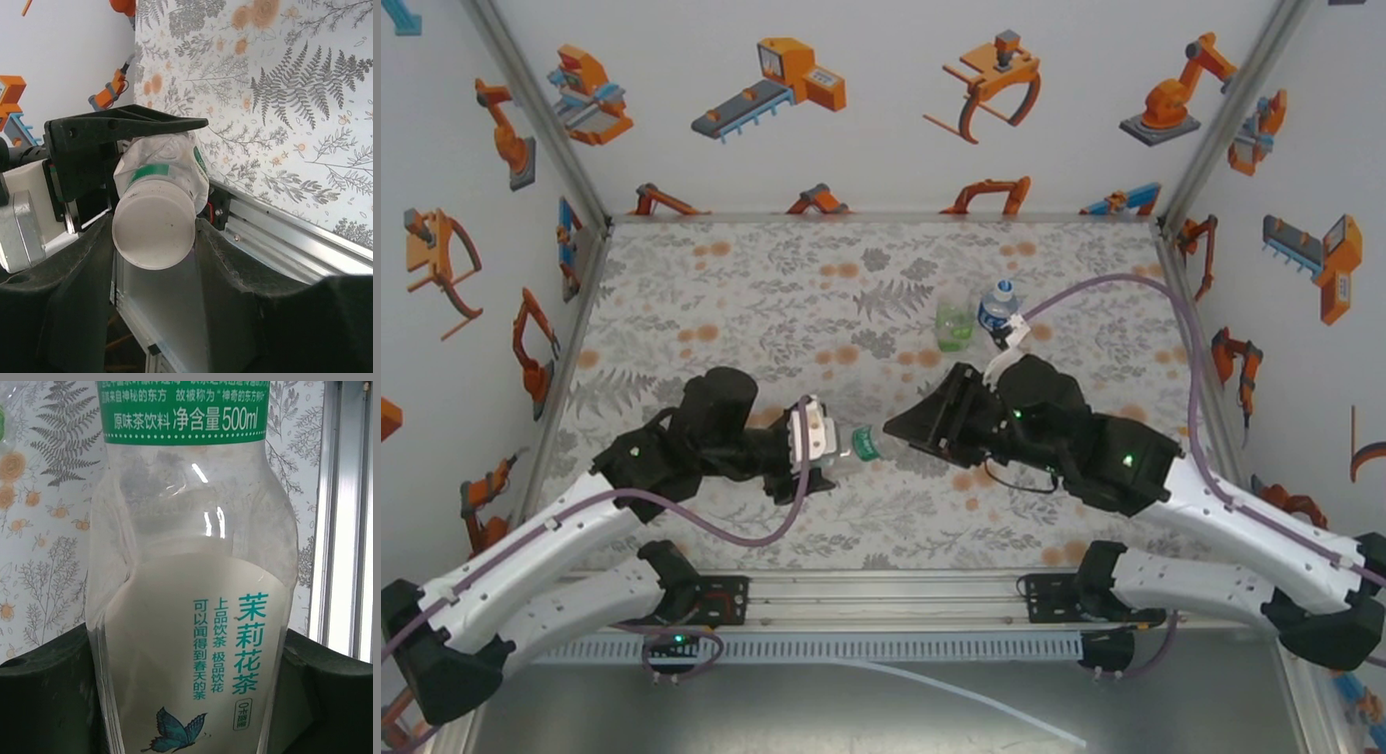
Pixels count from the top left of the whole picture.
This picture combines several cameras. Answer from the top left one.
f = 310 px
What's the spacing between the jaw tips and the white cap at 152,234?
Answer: 0.7 cm
